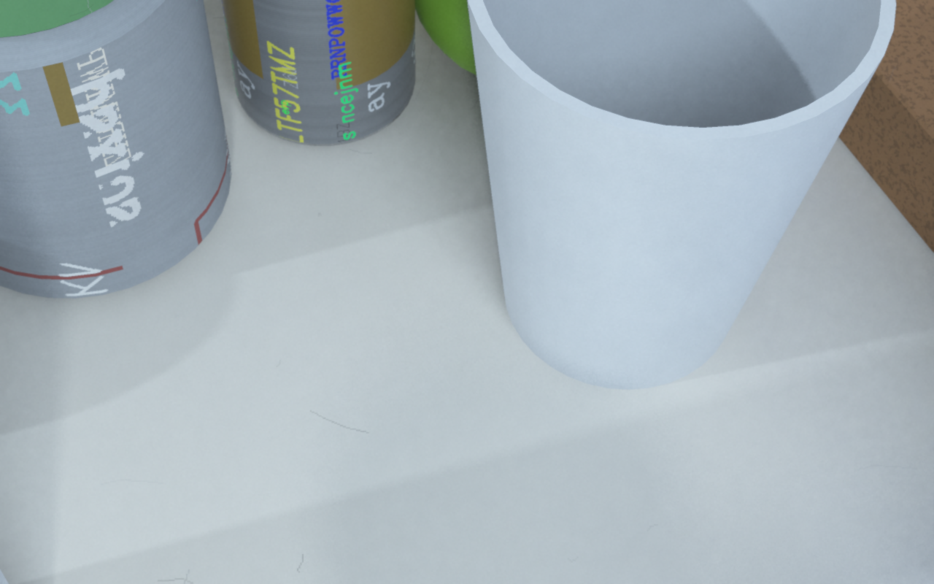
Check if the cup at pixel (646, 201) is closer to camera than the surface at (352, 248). Yes
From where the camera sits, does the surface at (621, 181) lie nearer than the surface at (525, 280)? Yes
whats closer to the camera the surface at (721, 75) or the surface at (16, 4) The surface at (16, 4)
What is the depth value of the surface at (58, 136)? 32.0 centimeters
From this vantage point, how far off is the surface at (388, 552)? 33.6 centimeters
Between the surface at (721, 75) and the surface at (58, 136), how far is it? 16.0 centimeters
